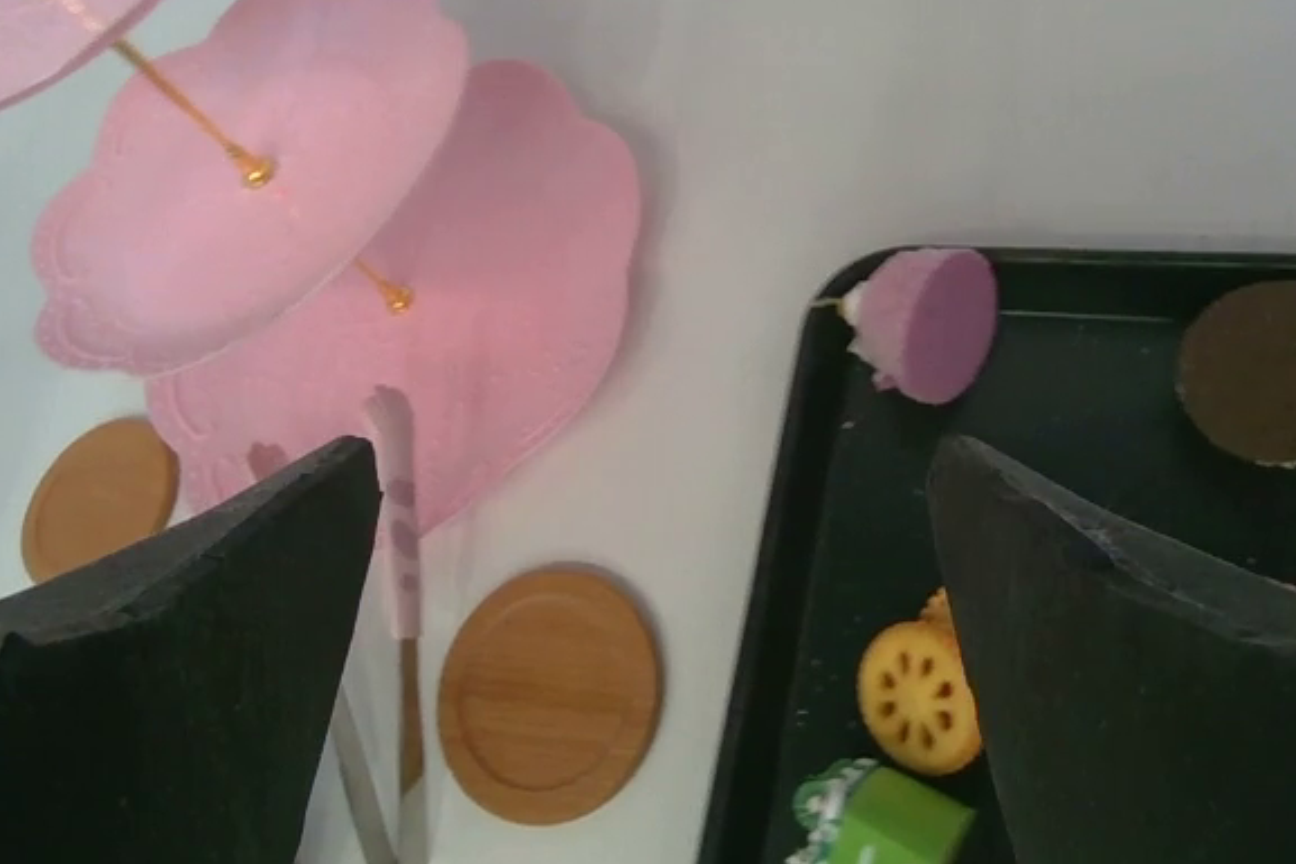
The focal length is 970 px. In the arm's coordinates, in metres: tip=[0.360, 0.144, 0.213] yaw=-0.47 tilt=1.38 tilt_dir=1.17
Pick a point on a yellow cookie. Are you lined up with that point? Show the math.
Yellow cookie: at (919, 696)
Spot straight below the gripper: (864, 657)
Error right in the image ≈ 0.017 m
Error up in the image ≈ -0.014 m
Image right, in the arm's axes = (cos(yaw), sin(yaw)) = (cos(-0.47), sin(-0.47)) = (0.892, -0.453)
Image up, in the arm's axes = (-sin(yaw), cos(yaw)) = (0.453, 0.892)
Move = error right * image right + error up * image up = 0.017 * (0.892, -0.453) + (-0.014) * (0.453, 0.892) = (0.009, -0.020) m
New position = tip + move = (0.360, 0.144) + (0.009, -0.020) = (0.369, 0.124) m
Distance to move = sqrt(0.009^2 + (-0.020)^2) = 0.022 m
Lined up (within 0.02 m)? 0.022 >= 0.02, so no
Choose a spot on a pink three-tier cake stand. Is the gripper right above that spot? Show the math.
Pink three-tier cake stand: at (342, 218)
Spot straight below the gripper: (864, 657)
Error right in the image ≈ -0.157 m
Error up in the image ≈ 0.146 m
Image right, in the arm's axes = (cos(yaw), sin(yaw)) = (cos(-0.47), sin(-0.47)) = (0.892, -0.453)
Image up, in the arm's axes = (-sin(yaw), cos(yaw)) = (0.453, 0.892)
Move = error right * image right + error up * image up = -0.157 * (0.892, -0.453) + 0.146 * (0.453, 0.892) = (-0.074, 0.201) m
New position = tip + move = (0.360, 0.144) + (-0.074, 0.201) = (0.286, 0.345) m
Distance to move = sqrt((-0.074)^2 + 0.201^2) = 0.214 m
Lined up (within 0.02 m)? 0.214 >= 0.02, so no
